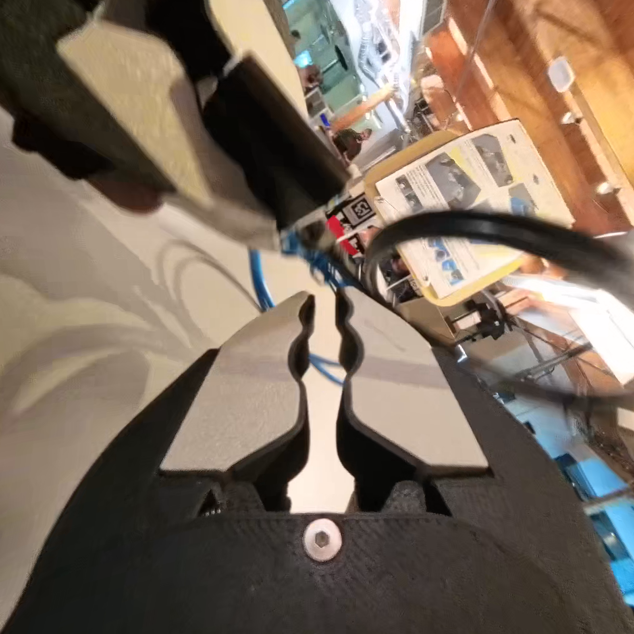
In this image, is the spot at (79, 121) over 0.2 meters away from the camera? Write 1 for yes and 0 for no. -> 0
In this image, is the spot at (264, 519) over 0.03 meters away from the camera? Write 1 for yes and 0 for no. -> 1
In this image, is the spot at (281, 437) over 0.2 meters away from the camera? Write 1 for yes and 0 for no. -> 0
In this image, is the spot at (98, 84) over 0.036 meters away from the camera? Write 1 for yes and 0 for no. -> 1
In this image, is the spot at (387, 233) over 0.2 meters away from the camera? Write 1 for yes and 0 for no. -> 0
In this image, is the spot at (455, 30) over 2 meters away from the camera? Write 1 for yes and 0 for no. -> 1
